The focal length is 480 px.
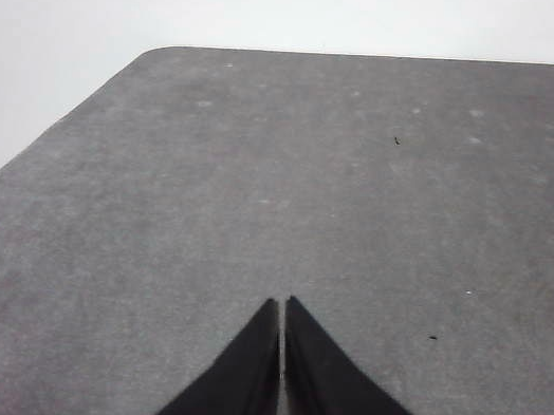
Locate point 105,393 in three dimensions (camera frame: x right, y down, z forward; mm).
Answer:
(-82, 89, 234)

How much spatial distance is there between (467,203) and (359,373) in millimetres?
322

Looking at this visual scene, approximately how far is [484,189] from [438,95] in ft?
0.696

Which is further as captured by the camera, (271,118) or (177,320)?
(271,118)

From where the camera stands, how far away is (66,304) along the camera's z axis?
0.281 m

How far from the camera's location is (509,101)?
55.6cm

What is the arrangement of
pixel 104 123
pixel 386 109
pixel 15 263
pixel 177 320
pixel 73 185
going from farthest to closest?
pixel 386 109
pixel 104 123
pixel 73 185
pixel 15 263
pixel 177 320

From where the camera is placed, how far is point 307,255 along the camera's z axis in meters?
0.321

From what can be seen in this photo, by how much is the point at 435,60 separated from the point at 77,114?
480 millimetres

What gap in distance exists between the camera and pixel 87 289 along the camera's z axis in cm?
29.1

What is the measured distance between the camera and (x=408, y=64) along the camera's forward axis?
0.663 metres

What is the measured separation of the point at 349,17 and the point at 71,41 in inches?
16.17

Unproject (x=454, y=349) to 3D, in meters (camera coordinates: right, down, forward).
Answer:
(0.095, 0.076, 0.258)

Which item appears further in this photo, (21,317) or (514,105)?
(514,105)

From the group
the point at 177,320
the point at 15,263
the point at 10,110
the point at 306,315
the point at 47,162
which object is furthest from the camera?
the point at 10,110

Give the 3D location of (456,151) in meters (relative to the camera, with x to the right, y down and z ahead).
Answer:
(0.168, -0.053, 0.448)

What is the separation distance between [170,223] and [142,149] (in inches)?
4.86

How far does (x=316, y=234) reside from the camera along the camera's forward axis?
340mm

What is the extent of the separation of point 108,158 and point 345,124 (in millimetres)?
235

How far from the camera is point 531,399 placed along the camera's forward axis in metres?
0.233

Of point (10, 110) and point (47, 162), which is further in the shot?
point (10, 110)

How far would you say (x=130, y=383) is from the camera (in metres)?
0.238

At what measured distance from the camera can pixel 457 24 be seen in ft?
2.152
